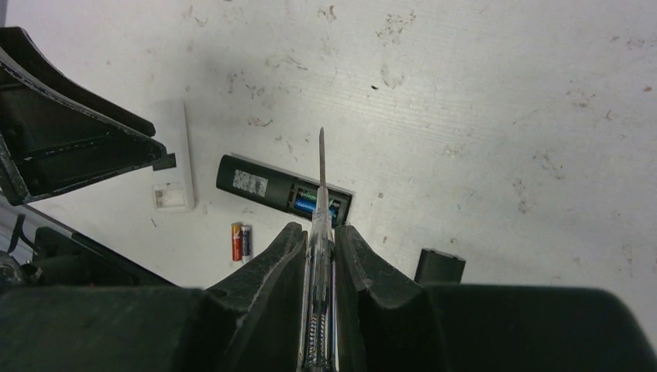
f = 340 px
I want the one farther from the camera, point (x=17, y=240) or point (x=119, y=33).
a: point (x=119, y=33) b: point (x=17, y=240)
b: point (x=17, y=240)
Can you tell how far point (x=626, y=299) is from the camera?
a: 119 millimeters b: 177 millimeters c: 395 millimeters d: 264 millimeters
d: 264 millimeters
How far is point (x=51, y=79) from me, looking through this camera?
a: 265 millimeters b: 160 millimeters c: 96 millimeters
a: 265 millimeters
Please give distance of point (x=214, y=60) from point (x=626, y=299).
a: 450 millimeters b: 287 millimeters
a: 450 millimeters
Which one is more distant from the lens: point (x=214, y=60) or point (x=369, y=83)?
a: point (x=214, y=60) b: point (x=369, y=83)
a: point (x=214, y=60)
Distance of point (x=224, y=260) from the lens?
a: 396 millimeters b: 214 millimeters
a: 396 millimeters
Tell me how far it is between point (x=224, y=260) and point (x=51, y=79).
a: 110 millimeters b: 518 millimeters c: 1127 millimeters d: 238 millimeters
d: 238 millimeters
